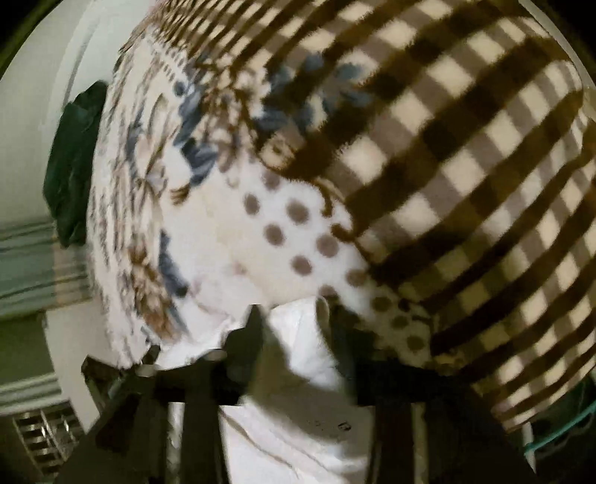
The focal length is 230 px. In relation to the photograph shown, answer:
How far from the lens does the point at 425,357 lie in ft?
0.42

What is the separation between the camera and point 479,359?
0.347 ft

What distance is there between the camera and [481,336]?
10.5 centimetres

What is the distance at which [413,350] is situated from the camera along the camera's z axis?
0.13 m

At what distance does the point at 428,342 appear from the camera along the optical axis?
126 mm

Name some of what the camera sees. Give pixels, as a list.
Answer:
- pants (294, 417)
- dark green garment (75, 164)
- teal basket (560, 431)
